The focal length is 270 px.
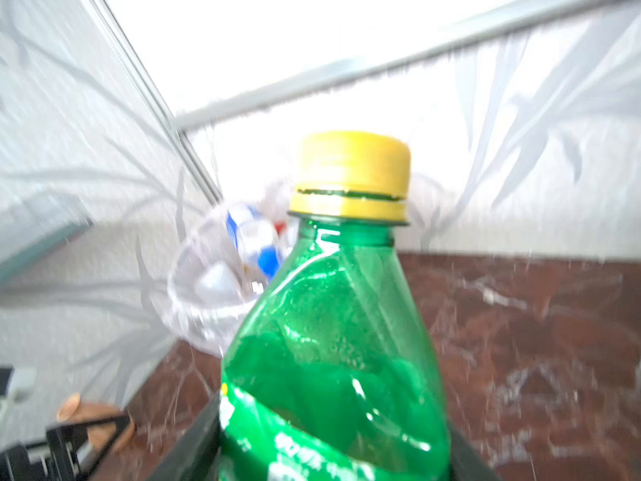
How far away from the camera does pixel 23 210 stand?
50.7 centimetres

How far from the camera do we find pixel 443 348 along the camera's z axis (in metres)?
0.444

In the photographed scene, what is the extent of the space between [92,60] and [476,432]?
3.122ft

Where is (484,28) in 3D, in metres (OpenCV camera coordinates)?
(0.206, -0.249, 0.342)

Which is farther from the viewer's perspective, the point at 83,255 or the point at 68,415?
the point at 83,255

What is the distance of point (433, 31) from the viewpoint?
372mm

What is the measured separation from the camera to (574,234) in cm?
48.2

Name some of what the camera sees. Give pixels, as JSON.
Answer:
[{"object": "green bottle", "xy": [334, 341]}]

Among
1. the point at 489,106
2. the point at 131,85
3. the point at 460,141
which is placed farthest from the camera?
the point at 131,85

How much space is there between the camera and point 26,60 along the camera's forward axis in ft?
1.661

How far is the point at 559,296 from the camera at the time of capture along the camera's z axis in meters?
0.441

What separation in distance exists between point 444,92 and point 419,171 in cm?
13.8

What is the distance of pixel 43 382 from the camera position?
535 millimetres

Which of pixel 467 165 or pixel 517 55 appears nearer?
pixel 517 55

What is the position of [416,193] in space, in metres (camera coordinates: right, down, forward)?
(0.201, -0.091, 0.567)

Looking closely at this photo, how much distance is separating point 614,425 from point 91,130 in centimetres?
98.6

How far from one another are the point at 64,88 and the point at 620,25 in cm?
90.6

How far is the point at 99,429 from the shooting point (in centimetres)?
30.9
